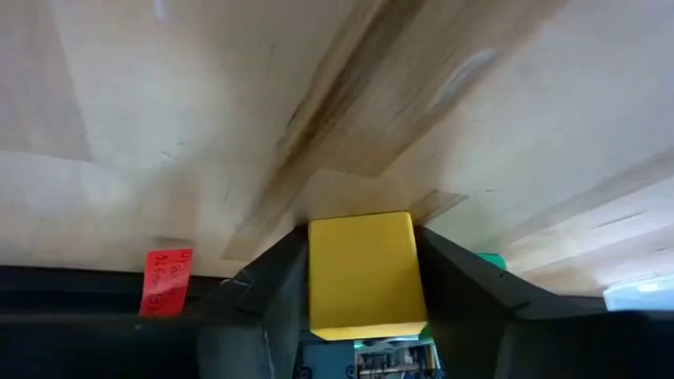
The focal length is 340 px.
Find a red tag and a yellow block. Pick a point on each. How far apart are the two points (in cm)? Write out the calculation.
Red tag: pixel (165, 281), depth ~ 11.8 cm
Yellow block: pixel (365, 274), depth ~ 9.1 cm
Gap across the image ~ 6.8 cm
Depth gap = 11.8 - 9.1 = 2.7 cm
Distance = sqrt(gap across the image**2 + depth gap**2) = sqrt(6.8**2 + 2.7**2) = 7.3 cm
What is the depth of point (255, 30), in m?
0.050
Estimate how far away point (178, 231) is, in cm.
11.2
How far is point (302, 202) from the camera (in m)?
0.095
